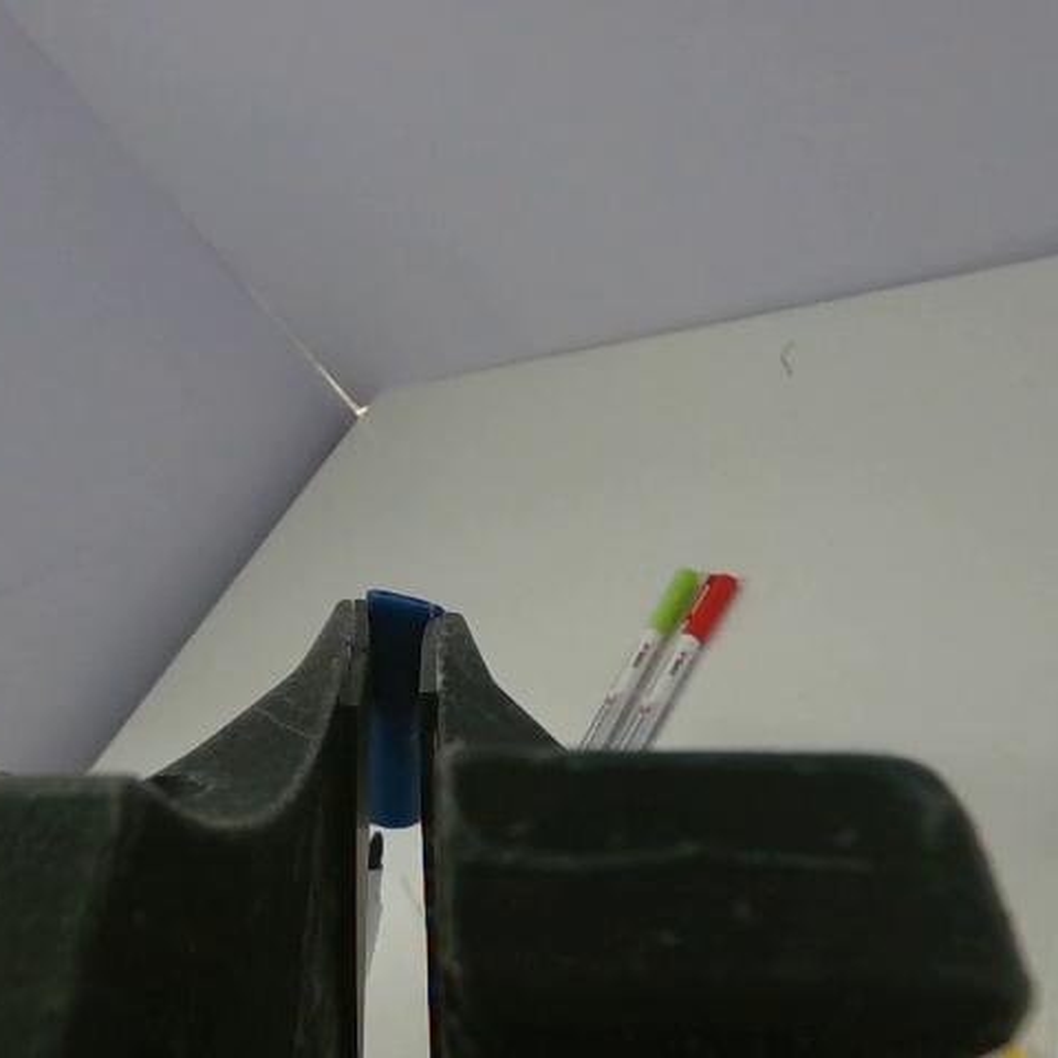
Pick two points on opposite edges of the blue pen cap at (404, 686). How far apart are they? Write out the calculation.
Actual size ≈ 4.1 cm
Opposite edges: (404, 596), (404, 825)
Size in the image = 825 - 596 = 229 px
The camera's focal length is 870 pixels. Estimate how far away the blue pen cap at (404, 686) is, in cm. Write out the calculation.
Distance from the camera = focal length × actual size / size in the image = 870 × 4.1 / 229 = 15.6 cm
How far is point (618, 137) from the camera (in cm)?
57.2
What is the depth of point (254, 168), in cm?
76.0
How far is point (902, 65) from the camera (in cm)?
45.9
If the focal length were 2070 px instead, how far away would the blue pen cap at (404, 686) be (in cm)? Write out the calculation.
Distance from the camera = focal length × actual size / size in the image = 2070 × 4.1 / 229 = 37.1 cm
